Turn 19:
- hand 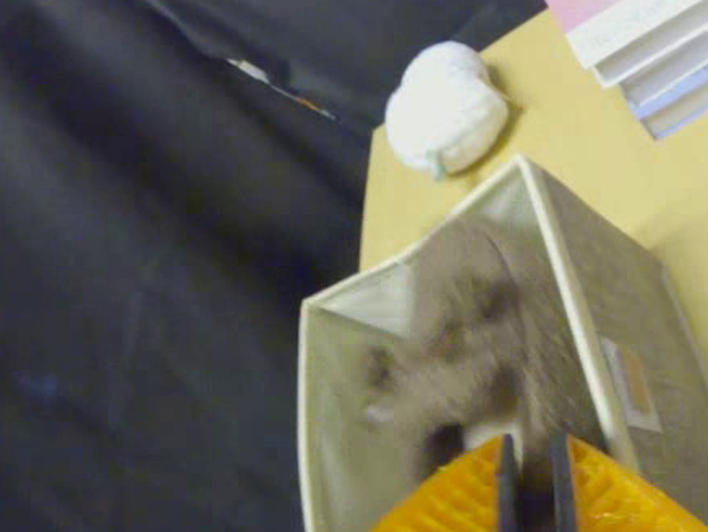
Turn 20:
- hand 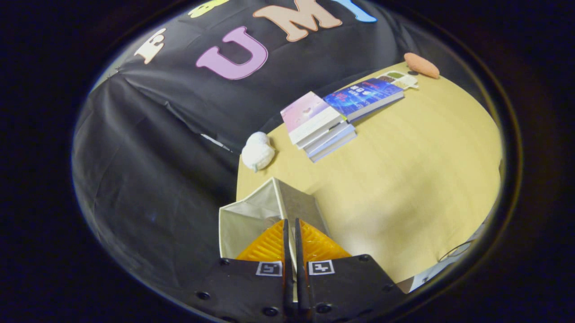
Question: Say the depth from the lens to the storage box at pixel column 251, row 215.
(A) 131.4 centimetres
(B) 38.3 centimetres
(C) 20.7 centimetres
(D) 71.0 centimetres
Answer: (B) 38.3 centimetres

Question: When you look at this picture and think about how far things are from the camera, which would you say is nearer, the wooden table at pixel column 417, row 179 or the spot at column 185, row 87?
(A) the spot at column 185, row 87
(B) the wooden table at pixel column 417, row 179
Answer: (B) the wooden table at pixel column 417, row 179

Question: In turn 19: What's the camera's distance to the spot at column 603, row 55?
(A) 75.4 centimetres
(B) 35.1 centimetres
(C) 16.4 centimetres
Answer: (B) 35.1 centimetres

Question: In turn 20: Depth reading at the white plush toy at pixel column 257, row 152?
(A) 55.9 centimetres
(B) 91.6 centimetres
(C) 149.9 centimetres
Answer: (A) 55.9 centimetres

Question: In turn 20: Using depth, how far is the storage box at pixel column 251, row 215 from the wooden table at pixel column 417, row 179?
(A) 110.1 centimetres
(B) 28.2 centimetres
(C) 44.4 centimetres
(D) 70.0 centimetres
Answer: (C) 44.4 centimetres

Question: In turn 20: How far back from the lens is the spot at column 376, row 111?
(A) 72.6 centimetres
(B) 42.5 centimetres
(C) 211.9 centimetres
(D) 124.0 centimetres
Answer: (B) 42.5 centimetres

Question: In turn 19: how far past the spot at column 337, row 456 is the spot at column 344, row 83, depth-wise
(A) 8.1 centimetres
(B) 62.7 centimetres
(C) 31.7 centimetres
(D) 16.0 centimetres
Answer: (B) 62.7 centimetres

